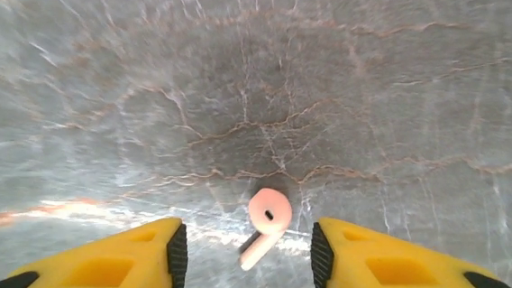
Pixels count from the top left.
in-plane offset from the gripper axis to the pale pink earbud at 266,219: 0.006 m right, then 0.021 m down
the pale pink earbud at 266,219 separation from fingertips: 0.035 m
